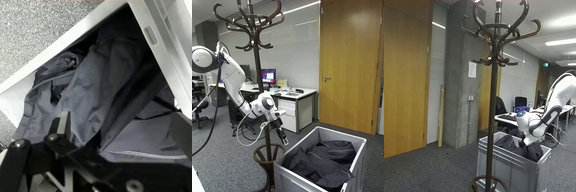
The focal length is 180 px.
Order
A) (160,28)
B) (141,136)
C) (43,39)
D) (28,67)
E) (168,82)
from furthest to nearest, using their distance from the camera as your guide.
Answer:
(43,39)
(141,136)
(28,67)
(168,82)
(160,28)

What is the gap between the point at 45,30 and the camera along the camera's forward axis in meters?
1.153

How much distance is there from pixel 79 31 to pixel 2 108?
31.3 cm

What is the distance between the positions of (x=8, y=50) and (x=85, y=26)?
4.598ft

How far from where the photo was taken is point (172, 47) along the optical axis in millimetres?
196

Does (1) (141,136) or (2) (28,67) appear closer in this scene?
(2) (28,67)

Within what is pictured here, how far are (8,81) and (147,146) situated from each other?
1.056 ft

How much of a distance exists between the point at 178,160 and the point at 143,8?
311mm

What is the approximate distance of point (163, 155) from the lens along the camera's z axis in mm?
387

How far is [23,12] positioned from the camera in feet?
3.769

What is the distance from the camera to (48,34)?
3.816 feet

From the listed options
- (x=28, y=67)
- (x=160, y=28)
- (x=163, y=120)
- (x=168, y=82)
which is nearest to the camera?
(x=160, y=28)

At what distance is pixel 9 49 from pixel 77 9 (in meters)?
0.719

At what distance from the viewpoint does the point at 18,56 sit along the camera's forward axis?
140.3 centimetres

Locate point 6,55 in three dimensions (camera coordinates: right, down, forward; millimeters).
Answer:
(-737, -331, 1455)

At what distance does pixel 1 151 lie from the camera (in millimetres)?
2667

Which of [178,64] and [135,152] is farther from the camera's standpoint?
[135,152]

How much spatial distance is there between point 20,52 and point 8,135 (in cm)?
137.7

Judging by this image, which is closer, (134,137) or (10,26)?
(134,137)

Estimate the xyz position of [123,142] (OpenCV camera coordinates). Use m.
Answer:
(0.063, 0.107, 0.424)

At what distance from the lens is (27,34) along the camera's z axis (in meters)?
1.237

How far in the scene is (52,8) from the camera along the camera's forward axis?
1.051 m

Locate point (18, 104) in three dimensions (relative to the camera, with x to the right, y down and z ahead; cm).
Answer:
(-19.6, 2.1, 45.1)
